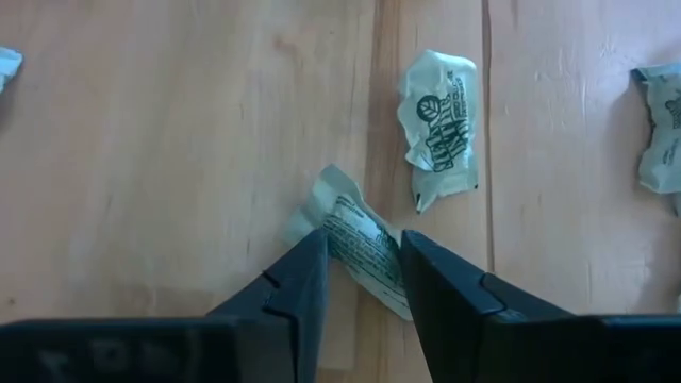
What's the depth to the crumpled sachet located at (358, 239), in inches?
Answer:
4.2 in.
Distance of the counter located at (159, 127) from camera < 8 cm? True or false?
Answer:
False.
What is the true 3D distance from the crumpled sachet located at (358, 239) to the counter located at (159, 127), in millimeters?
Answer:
74 mm.
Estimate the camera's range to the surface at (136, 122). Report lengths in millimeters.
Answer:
113 mm.
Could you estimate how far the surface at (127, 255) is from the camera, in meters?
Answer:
0.104 m.
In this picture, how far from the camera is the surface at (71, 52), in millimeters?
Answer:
115 mm.
